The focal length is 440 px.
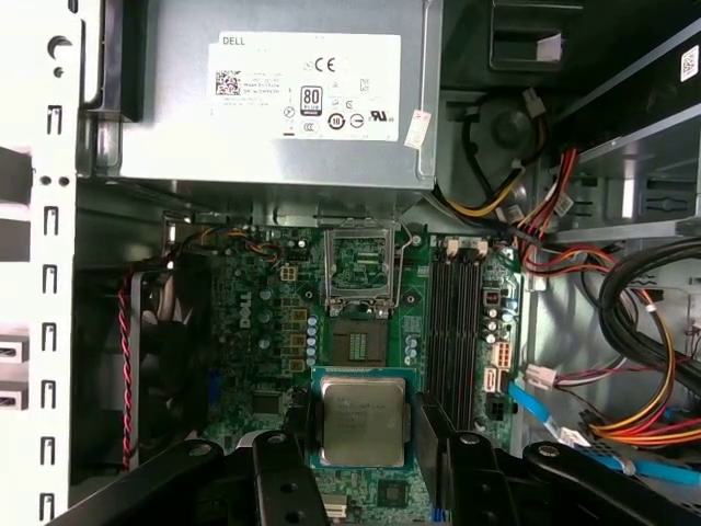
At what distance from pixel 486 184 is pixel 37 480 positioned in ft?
1.011

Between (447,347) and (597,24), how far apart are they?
0.692 ft

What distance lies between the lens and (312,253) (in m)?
0.319

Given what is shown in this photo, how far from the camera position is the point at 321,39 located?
0.571ft

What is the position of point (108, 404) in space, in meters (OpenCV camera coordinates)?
(-0.099, 0.055, 0.178)

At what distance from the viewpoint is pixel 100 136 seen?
6.85 inches

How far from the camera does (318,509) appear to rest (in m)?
0.077

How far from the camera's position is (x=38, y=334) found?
0.536 ft

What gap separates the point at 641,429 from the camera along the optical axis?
0.865 ft

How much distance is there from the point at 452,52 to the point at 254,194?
0.136 metres

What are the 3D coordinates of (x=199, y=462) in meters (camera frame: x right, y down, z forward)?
(-0.032, 0.042, 0.094)

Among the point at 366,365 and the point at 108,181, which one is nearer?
the point at 108,181

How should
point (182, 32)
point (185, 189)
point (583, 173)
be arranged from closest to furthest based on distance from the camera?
1. point (182, 32)
2. point (185, 189)
3. point (583, 173)

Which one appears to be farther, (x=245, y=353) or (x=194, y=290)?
(x=245, y=353)

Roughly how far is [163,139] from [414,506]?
0.986ft

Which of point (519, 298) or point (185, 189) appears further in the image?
point (519, 298)

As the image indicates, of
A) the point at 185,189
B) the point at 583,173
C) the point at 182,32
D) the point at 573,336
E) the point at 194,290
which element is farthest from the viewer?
the point at 573,336

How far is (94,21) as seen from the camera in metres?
0.162

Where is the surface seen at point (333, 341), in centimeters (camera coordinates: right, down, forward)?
(-1.1, 5.1, 31.8)

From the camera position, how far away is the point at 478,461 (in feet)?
0.323

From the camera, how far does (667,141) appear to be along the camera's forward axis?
22.2 cm

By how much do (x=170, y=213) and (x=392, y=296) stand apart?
0.529 feet

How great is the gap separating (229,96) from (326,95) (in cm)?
4.0
